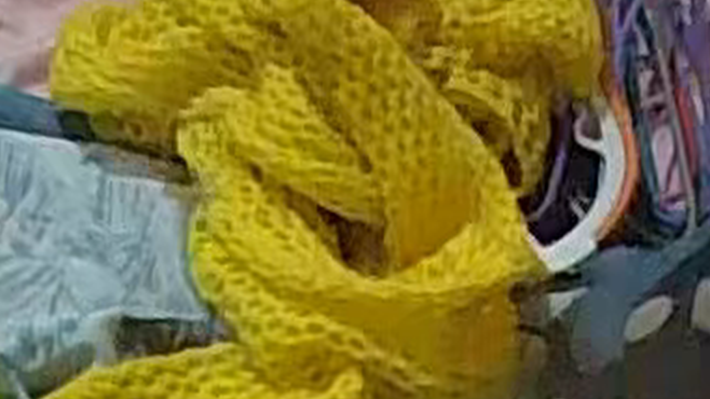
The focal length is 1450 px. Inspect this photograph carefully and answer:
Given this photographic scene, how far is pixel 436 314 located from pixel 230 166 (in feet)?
0.417

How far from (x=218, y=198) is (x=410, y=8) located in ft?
0.367

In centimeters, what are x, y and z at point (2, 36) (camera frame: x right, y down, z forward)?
(-17.0, -7.9, 70.1)

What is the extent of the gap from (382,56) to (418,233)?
0.070 m

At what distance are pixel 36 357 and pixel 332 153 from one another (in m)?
0.135

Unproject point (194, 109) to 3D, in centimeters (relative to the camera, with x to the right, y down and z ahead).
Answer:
(-6.6, -3.7, 59.8)

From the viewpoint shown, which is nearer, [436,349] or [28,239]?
[436,349]

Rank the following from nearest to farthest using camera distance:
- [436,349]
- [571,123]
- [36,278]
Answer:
[436,349], [36,278], [571,123]

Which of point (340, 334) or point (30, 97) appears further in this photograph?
point (30, 97)

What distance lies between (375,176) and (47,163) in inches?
6.02

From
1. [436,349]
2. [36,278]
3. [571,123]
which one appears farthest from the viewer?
[571,123]

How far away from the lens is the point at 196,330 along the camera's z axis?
21.09 inches

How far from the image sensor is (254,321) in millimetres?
525

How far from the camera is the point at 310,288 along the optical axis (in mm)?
511

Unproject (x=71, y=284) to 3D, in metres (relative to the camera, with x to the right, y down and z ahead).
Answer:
(-0.106, 0.032, 0.545)

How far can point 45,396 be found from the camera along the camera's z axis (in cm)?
49.3

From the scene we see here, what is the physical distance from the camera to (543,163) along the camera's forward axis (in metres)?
0.596

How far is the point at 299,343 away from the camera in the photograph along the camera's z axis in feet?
1.674

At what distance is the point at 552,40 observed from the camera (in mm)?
615

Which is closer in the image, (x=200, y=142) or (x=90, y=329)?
(x=90, y=329)

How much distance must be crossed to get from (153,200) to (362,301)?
0.133m

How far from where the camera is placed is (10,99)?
26.02 inches

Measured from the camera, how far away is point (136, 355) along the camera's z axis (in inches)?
20.45
